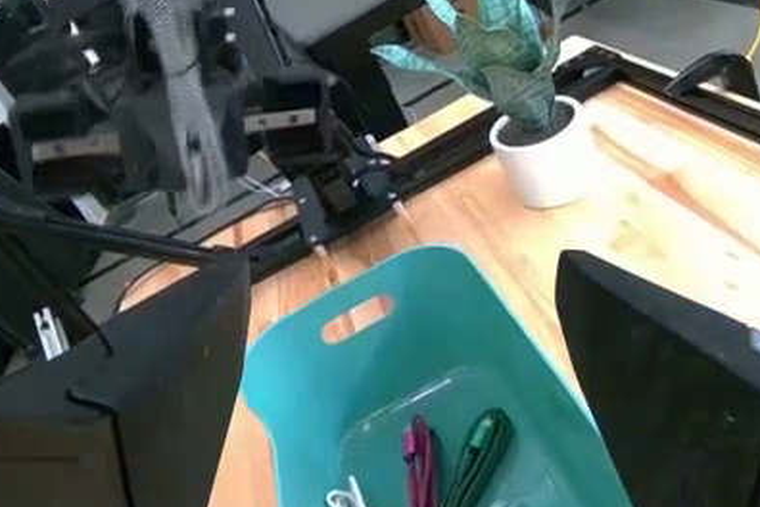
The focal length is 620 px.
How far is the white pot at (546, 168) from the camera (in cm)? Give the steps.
Actual span ≈ 9.0 cm
Edge pixels: (503, 171), (591, 139)
Apparent span = √((591 − 503)² + (171 − 139)²) = 94 px
Depth = focal length × actual span ÷ apparent span = 620 × 9.0 ÷ 94 = 59.4 cm
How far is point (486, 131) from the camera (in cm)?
78.1
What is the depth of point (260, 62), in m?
0.40
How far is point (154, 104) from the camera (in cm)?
35.5
